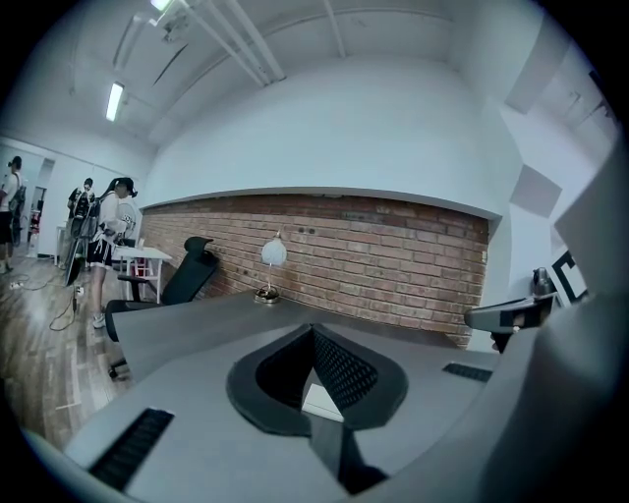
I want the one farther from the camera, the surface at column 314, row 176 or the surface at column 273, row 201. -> The surface at column 273, row 201
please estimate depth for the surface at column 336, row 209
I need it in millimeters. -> 858 millimeters
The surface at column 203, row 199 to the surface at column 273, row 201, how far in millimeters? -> 952 millimeters
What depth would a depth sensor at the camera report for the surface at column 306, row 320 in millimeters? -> 657 millimeters
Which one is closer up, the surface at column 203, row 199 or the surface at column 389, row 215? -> The surface at column 389, row 215
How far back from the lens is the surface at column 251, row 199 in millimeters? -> 1084 millimeters
